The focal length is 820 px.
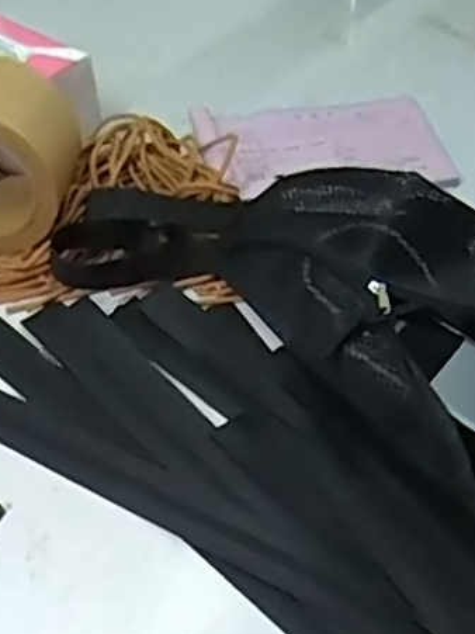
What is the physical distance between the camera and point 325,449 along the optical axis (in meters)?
0.475

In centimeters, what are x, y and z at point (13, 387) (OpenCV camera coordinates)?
(-13.7, 4.5, 50.7)

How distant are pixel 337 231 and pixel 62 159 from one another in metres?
0.187

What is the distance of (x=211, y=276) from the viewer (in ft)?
1.813

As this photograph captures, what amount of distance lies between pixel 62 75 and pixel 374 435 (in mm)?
349

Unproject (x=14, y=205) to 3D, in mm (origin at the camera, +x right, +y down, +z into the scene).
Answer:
(-150, -73, 573)

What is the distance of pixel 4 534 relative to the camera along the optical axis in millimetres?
442

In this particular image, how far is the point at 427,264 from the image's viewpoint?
54.1cm

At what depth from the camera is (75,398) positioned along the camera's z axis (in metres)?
0.497

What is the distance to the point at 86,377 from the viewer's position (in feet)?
1.661

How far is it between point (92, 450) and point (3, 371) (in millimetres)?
85

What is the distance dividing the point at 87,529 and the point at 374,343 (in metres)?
0.190

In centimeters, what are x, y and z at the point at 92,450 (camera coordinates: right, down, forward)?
(-8.4, 7.8, 47.3)

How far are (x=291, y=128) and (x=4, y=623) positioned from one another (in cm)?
42.7

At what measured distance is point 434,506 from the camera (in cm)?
43.9

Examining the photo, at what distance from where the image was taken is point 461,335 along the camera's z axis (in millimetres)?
469

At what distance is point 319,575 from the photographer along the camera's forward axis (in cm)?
42.1

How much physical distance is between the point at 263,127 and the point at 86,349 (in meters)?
0.249
